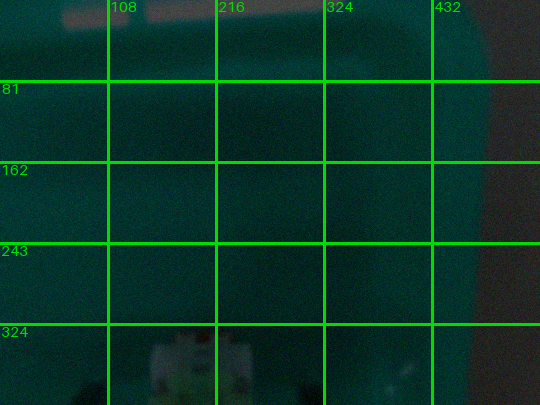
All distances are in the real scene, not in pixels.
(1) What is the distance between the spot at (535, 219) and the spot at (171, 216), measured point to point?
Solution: 5.5 inches or so.
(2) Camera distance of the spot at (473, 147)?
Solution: 6.1 inches.
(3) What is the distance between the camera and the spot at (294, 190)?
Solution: Roughly 7.1 inches.
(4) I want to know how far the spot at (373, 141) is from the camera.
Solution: Roughly 6.9 inches.
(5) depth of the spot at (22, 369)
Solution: Close to 7.5 inches.
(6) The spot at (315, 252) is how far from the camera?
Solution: The depth is 7.3 inches.
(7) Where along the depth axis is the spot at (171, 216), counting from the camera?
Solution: The camera is 7.0 inches from the spot at (171, 216).
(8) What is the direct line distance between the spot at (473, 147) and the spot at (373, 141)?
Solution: Somewhere around 1.3 inches.
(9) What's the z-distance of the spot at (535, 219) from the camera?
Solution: 7.7 inches.
